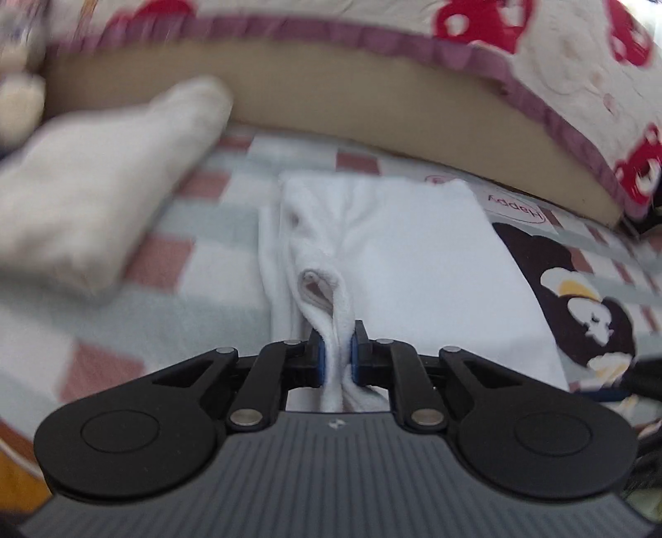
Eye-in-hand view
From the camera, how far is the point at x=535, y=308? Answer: ~21.5 centimetres
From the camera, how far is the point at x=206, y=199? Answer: ~32.7 centimetres
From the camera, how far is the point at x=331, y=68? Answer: ~42.6 centimetres
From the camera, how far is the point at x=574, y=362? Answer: ~25.5 centimetres
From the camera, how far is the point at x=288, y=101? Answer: ~46.4 centimetres
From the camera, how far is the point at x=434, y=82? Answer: ~43.4 centimetres
